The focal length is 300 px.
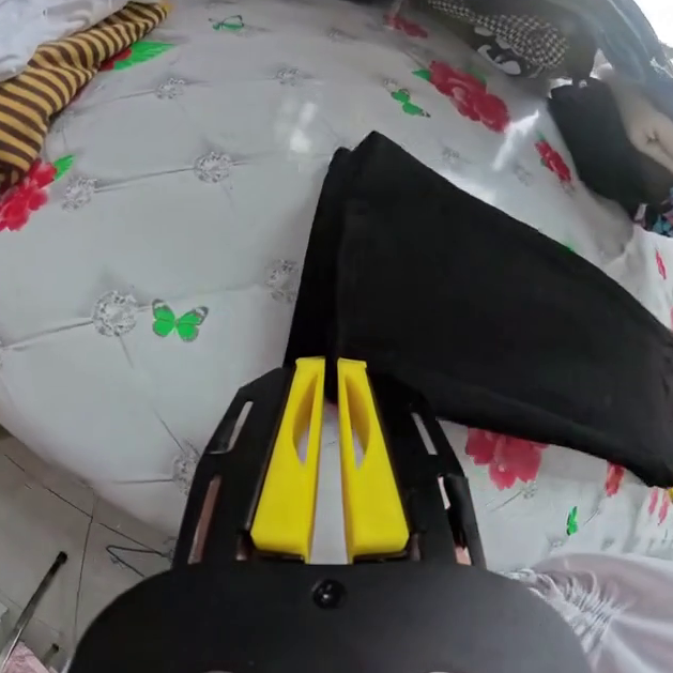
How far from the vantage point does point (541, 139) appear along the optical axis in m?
0.348

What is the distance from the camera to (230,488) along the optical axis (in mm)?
67

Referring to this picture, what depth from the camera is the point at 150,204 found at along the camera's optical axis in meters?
0.189

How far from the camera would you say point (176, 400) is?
17.1 cm

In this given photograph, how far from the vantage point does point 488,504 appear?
0.723ft

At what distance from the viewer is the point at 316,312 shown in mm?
207

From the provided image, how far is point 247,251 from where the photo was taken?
0.668 ft

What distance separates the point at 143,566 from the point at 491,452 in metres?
0.292

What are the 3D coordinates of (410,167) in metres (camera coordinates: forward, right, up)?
(0.244, 0.066, 0.152)

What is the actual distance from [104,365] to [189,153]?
0.174 meters

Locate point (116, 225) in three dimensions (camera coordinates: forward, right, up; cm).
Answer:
(17.9, -16.1, 8.5)

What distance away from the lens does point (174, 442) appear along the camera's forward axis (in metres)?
0.166

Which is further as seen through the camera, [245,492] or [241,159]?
[241,159]

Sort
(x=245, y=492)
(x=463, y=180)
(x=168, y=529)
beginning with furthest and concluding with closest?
(x=463, y=180) → (x=168, y=529) → (x=245, y=492)

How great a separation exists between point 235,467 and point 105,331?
15.9cm

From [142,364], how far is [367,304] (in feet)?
0.520

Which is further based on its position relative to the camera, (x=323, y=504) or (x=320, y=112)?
(x=320, y=112)
